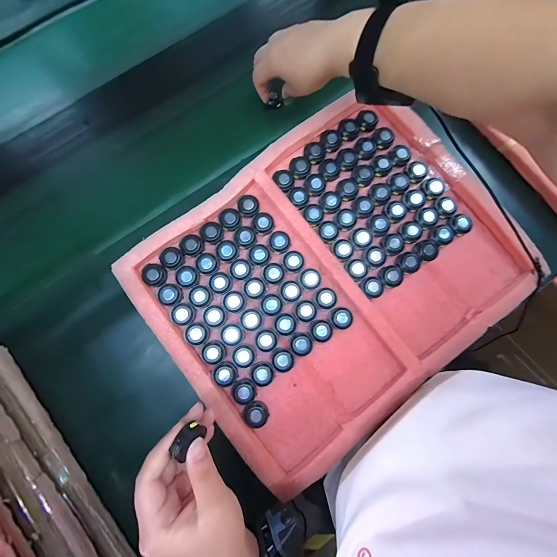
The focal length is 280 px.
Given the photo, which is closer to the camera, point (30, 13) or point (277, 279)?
point (277, 279)

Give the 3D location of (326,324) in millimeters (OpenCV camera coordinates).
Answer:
(62, 59, 358)

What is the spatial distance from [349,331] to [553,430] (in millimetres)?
204

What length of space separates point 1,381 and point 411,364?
50.5cm

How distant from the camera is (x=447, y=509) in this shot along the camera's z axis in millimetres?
208

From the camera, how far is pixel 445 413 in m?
0.260

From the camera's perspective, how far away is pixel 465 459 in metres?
0.222

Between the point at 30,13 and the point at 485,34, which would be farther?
the point at 30,13

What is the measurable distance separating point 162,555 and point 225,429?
0.442ft

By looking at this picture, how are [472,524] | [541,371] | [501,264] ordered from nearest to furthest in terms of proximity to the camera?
[472,524]
[501,264]
[541,371]

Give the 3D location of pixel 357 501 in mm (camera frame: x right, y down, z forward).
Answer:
(74, 210, 262)

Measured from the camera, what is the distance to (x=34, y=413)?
1.106ft

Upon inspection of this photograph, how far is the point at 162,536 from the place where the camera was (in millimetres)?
198

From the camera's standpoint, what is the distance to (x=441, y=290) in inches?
15.01

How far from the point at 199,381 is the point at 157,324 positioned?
8.7cm

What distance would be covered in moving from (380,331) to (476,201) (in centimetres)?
22.5

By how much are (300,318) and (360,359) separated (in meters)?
0.095

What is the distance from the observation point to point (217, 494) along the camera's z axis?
0.700ft

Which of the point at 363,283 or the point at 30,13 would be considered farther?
the point at 30,13

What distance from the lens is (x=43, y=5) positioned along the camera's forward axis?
1.580 feet

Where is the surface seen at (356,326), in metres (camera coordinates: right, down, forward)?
(0.103, 0.063, 0.367)

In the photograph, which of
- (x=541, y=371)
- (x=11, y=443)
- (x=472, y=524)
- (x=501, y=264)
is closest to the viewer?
(x=472, y=524)

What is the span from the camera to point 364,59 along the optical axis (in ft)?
0.905
